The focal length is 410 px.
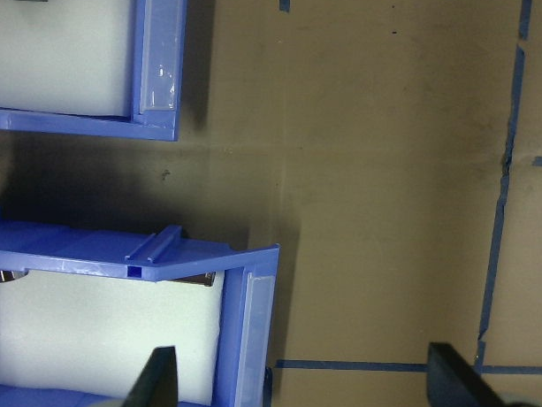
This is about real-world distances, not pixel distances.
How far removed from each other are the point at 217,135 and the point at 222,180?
0.046 metres

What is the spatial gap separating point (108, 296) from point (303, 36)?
0.324 meters

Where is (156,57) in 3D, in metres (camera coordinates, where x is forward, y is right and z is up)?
(0.320, -0.090, 0.114)

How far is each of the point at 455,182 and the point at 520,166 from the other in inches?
2.70

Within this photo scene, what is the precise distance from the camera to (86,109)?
0.378m

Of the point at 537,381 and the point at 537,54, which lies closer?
the point at 537,54

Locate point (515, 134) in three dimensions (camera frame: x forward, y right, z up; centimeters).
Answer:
(41.7, 25.1, 7.1)

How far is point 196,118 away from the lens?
16.18 inches

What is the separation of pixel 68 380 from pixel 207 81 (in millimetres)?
344

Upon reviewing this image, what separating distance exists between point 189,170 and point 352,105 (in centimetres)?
17.7

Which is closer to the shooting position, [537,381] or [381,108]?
[381,108]

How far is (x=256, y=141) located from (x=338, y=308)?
0.202 metres

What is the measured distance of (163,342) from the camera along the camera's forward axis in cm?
42.3

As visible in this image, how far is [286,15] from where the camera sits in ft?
1.297

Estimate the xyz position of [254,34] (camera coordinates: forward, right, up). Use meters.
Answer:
(0.398, -0.016, 0.164)

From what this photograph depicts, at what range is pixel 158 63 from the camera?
321 mm

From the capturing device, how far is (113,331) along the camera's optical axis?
421mm

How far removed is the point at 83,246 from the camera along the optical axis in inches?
13.49

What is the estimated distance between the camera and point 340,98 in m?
0.409

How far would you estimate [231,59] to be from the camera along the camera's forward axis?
40.2cm
